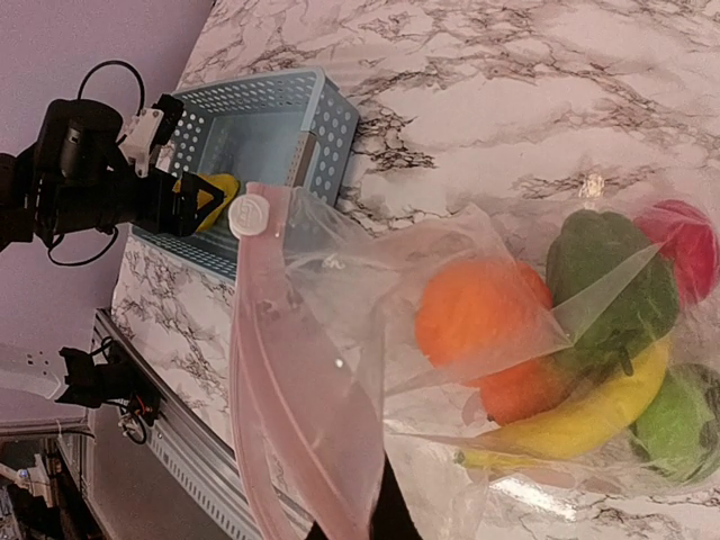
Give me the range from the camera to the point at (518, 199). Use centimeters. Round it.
29 centimeters, roughly.

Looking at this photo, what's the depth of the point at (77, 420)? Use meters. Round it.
Roughly 0.71 meters from the viewpoint.

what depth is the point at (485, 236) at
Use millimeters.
Close to 290 millimeters.

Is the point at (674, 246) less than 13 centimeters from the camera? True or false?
false

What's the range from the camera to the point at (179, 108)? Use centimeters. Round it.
The camera is 37 centimeters from the point at (179, 108).

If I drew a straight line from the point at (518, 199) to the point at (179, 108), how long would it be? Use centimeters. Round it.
The distance is about 35 centimeters.

